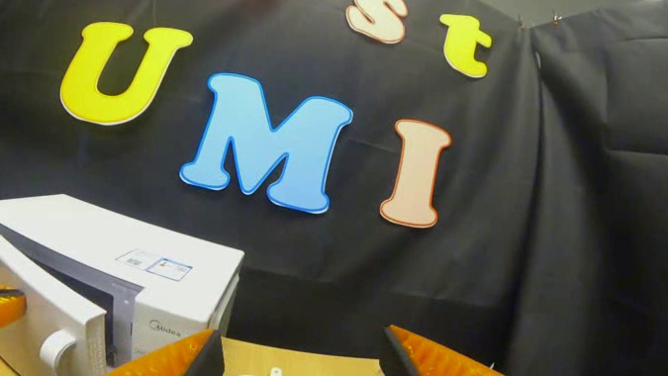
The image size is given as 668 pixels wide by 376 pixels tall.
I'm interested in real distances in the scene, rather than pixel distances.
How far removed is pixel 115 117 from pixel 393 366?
76.8 centimetres

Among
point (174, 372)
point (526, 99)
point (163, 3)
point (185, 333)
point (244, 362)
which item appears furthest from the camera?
point (526, 99)

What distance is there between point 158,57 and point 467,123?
824 millimetres

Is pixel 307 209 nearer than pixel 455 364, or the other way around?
pixel 455 364

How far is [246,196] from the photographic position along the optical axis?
68.1 cm

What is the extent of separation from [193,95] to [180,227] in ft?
1.140

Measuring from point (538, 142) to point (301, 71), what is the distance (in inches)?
27.69

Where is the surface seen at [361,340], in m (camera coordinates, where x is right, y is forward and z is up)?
(0.079, 0.713, -0.437)

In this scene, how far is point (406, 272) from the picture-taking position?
0.743m

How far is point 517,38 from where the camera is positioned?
0.881 metres

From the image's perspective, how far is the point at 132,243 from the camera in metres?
0.372

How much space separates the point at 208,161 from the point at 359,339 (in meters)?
0.615

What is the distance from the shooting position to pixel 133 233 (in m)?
0.426

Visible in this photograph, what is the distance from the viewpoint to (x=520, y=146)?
793mm

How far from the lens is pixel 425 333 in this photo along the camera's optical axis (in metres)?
0.729

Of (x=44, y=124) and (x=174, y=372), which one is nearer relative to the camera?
(x=174, y=372)

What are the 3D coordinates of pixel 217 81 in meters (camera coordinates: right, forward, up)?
(-0.266, 0.663, 0.286)

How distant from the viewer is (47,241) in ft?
0.830

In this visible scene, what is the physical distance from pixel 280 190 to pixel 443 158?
1.396 ft

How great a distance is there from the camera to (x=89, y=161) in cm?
58.4

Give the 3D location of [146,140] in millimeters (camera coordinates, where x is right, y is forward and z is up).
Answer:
(-424, 624, 131)

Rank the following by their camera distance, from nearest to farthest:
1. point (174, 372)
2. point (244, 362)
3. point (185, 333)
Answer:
point (174, 372) → point (185, 333) → point (244, 362)

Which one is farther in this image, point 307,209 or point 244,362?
point 307,209
